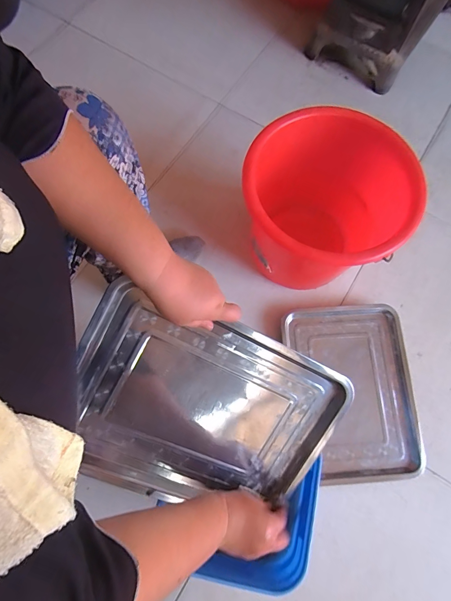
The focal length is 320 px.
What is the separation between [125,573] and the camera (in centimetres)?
27.5

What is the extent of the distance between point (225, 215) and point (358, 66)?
0.66 m

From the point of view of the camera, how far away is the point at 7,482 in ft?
0.53

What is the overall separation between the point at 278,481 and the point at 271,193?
1.901 feet

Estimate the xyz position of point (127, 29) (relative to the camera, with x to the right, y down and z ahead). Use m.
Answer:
(-0.312, -0.867, 1.033)

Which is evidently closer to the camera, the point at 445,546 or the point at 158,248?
the point at 158,248

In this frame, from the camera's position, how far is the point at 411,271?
2.755 feet

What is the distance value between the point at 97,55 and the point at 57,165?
1065 millimetres

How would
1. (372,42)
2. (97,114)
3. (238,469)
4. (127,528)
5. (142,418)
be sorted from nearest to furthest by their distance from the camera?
(127,528), (97,114), (142,418), (238,469), (372,42)

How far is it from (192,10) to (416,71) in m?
0.96

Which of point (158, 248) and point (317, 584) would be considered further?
point (317, 584)

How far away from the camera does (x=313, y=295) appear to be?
0.80m

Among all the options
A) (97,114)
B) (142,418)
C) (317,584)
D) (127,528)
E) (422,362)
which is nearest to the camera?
(127,528)

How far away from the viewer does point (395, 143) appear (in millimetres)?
603

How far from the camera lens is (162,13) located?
1.43 m

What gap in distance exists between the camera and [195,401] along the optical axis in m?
0.48

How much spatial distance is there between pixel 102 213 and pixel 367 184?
0.59 metres

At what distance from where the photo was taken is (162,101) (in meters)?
1.03

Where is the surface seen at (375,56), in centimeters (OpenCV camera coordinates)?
(43.4, -70.6, 93.4)

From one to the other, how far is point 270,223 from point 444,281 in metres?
0.57

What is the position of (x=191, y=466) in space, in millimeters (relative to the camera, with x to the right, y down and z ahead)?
(-52, 253, 493)

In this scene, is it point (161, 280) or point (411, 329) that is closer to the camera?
point (161, 280)

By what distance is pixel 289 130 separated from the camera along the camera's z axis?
25.35 inches
